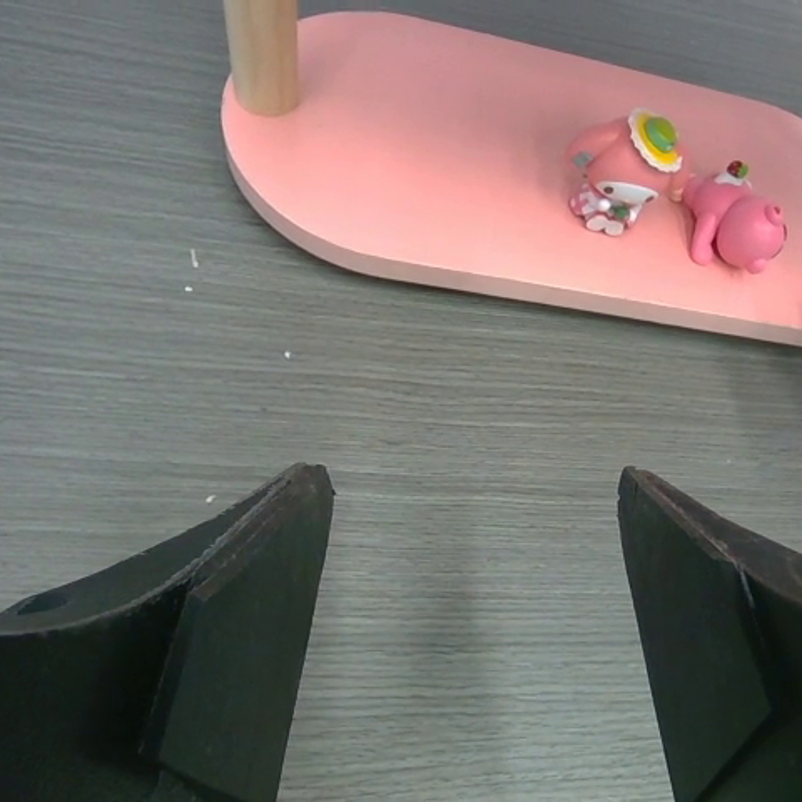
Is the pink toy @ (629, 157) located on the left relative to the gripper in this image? no
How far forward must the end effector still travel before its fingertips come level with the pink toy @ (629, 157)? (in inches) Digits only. 7.2
